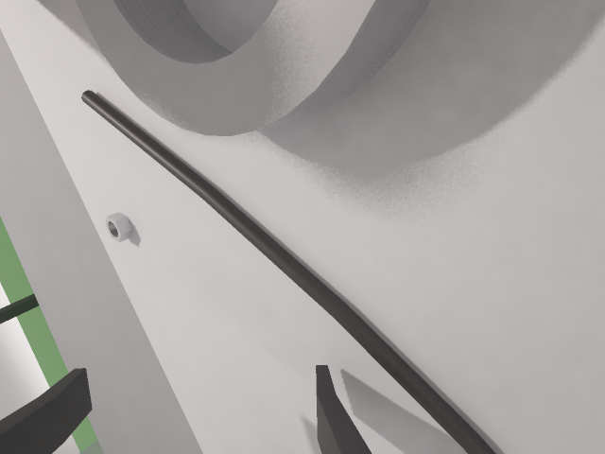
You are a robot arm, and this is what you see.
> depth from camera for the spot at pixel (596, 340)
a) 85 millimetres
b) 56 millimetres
a
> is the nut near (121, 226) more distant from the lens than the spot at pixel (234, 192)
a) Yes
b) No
a
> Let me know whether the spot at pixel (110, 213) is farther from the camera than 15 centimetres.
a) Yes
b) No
a
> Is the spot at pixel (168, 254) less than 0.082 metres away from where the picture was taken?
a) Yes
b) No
b
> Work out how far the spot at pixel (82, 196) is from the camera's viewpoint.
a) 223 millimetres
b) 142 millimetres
a
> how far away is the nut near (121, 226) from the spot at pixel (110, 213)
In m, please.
0.020 metres.
